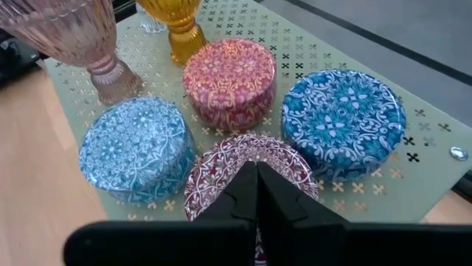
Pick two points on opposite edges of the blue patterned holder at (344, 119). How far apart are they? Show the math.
Real size ~ 5.7 cm
Opposite edges: (305, 77), (379, 165)
Size in the image = sqrt((379 - 305)**2 + (165 - 77)**2) = 115 px
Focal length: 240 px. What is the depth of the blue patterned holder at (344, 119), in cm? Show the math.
Distance from the camera = focal length * real size / size in the image = 240 * 5.7 / 115 = 11.9 cm
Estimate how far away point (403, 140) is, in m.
0.145
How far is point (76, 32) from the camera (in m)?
0.148
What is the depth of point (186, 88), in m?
0.144
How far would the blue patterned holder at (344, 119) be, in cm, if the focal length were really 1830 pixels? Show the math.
Distance from the camera = focal length * real size / size in the image = 1830 * 5.7 / 115 = 90.7 cm
